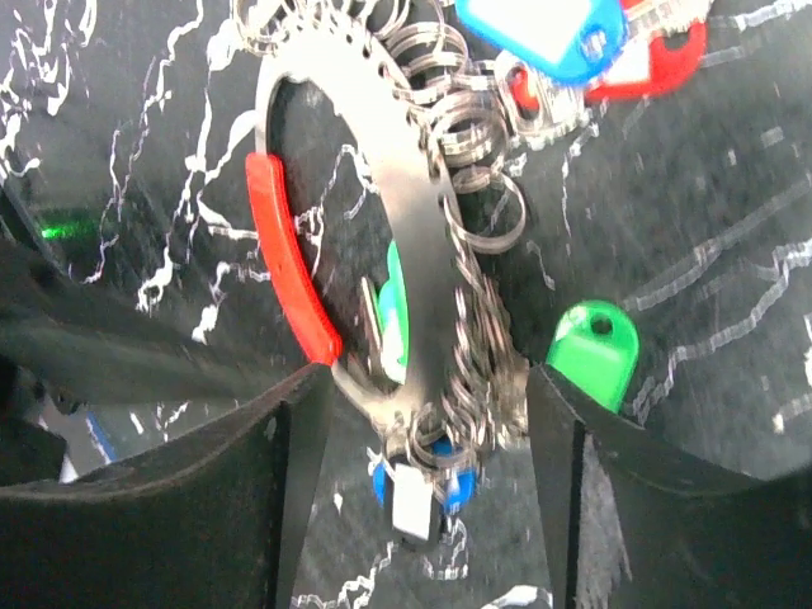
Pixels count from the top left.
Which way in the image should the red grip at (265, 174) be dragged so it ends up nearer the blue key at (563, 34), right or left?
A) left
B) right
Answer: B)
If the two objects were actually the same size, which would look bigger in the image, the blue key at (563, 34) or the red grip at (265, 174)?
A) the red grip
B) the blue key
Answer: B)
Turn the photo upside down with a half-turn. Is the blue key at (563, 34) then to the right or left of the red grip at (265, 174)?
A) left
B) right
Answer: A)
